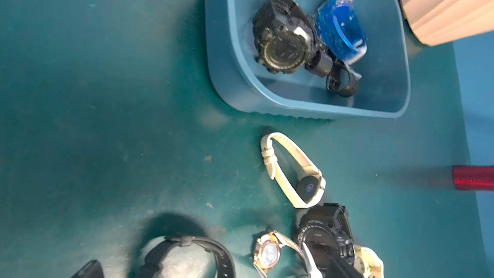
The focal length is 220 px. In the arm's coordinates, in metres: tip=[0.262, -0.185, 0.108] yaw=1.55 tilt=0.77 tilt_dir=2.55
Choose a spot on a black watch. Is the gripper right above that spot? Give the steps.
Black watch: at (186, 241)
Where the gripper would land: (159, 213)
Gap right in the picture ≈ 0.014 m
Gap up in the picture ≈ -0.016 m
Picture right, in the arm's axes = (cos(yaw), sin(yaw)) = (cos(1.55), sin(1.55)) = (0.021, 1.000)
Picture up, in the arm's axes = (-sin(yaw), cos(yaw)) = (-1.000, 0.021)
Move = gap right · picture right + gap up · picture up = 0.014 · (0.021, 1.000) + (-0.016) · (-1.000, 0.021) = (0.016, 0.014) m
New position = tip + move = (0.262, -0.185) + (0.016, 0.014) = (0.278, -0.171) m
Length of the move = √(0.016² + 0.014²) = 0.021 m
Lined up (within 0.02 m)? 0.021 ≥ 0.02, so no
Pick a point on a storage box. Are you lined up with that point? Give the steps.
Storage box: at (219, 58)
Where the gripper would land: (159, 213)
Gap right in the picture ≈ 0.033 m
Gap up in the picture ≈ 0.115 m
Picture right, in the arm's axes = (cos(yaw), sin(yaw)) = (cos(1.55), sin(1.55)) = (0.021, 1.000)
Picture up, in the arm's axes = (-sin(yaw), cos(yaw)) = (-1.000, 0.021)
Move = gap right · picture right + gap up · picture up = 0.033 · (0.021, 1.000) + 0.115 · (-1.000, 0.021) = (-0.114, 0.035) m
New position = tip + move = (0.262, -0.185) + (-0.114, 0.035) = (0.148, -0.150) m
Length of the move = √((-0.114)² + 0.035²) = 0.119 m
Lined up (within 0.02 m)? 0.119 ≥ 0.02, so no
